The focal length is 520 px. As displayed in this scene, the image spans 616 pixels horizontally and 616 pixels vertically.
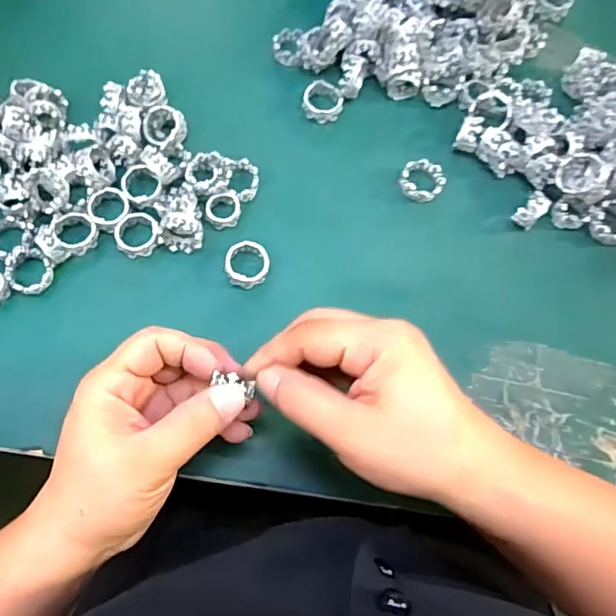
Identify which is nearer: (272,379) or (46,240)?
(272,379)

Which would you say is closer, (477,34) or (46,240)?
(46,240)

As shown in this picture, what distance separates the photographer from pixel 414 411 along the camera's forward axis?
21.3cm

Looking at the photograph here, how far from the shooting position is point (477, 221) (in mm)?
359

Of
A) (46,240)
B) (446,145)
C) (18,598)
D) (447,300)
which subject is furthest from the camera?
(446,145)

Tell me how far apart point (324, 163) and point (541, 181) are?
14.2 cm

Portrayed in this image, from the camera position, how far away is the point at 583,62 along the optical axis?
390mm

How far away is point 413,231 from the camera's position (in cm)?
35.5

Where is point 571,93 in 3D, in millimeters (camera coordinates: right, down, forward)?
(187, -154, 396)

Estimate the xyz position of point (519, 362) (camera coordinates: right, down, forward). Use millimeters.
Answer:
(126, 33, 332)

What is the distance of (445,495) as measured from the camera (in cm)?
22.0

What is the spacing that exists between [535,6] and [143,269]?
1.164 feet

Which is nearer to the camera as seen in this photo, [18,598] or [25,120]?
[18,598]

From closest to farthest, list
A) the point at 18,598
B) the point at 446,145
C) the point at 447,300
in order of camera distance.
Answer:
1. the point at 18,598
2. the point at 447,300
3. the point at 446,145

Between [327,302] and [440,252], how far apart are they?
0.082m

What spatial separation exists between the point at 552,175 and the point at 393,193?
102 mm

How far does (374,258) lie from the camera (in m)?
0.348

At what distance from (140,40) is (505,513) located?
0.410m

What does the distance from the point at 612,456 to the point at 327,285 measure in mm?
188

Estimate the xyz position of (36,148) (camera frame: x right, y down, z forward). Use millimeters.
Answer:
(-177, -104, 319)

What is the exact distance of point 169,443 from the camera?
0.225m

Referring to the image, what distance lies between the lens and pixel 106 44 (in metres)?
0.396

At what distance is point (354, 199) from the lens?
14.11 inches
